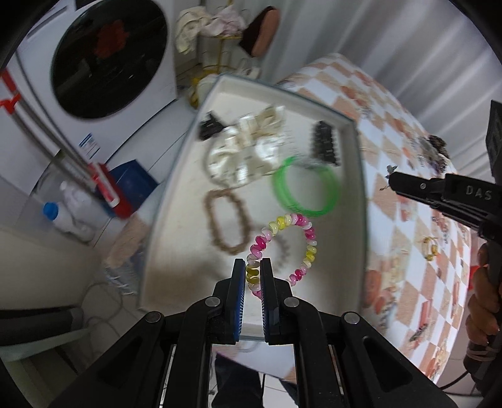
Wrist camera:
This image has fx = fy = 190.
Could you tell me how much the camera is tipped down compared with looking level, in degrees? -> 67
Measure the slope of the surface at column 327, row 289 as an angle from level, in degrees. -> 1
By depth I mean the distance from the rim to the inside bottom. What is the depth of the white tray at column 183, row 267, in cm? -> 2.5
